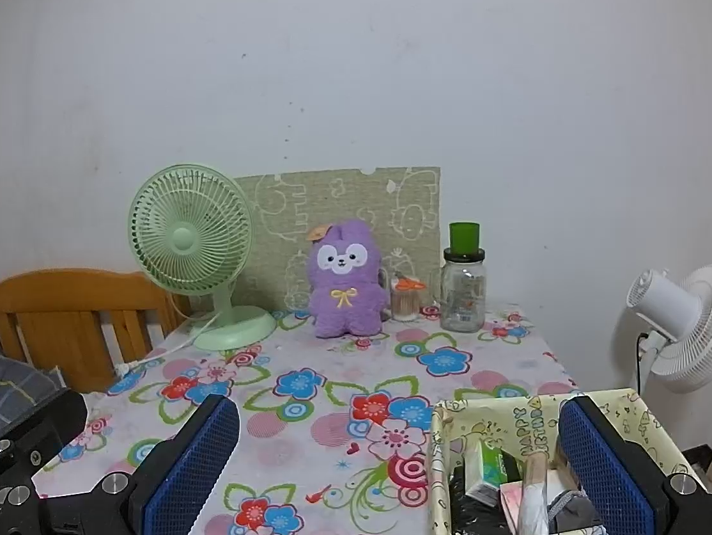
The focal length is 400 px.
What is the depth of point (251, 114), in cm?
70.4
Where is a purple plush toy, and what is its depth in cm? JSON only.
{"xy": [345, 301], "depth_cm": 68.4}
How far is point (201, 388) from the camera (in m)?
0.529
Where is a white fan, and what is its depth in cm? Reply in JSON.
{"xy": [696, 318], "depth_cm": 64.4}
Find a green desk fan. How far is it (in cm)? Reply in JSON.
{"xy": [189, 220], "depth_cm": 54.1}
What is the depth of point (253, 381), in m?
0.556
